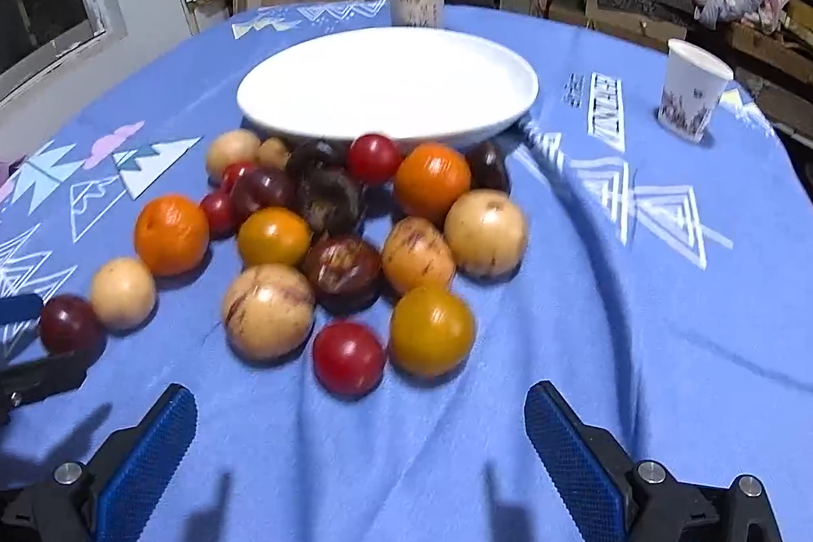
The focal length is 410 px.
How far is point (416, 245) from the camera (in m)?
0.185
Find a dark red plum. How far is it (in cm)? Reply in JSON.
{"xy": [68, 325], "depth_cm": 17.6}
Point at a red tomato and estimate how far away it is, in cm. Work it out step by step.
Location: (347, 358)
Endpoints: (349, 321), (349, 397)
Size in pixels = 397 - 321 = 76 px
Real size ≈ 3.2 cm
Depth = focal length * real size / size in pixels = 410 * 3.2 / 76 = 17.3 cm
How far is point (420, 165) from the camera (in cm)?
21.4
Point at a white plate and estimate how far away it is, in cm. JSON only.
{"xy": [386, 84], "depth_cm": 35.6}
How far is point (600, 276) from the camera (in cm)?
19.1
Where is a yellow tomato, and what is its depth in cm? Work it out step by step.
Location: (431, 331)
Endpoints: (409, 374), (451, 292)
Size in pixels = sqrt((451 - 409)^2 + (374 - 292)^2) = 92 px
Real size ≈ 3.9 cm
Depth = focal length * real size / size in pixels = 410 * 3.9 / 92 = 17.4 cm
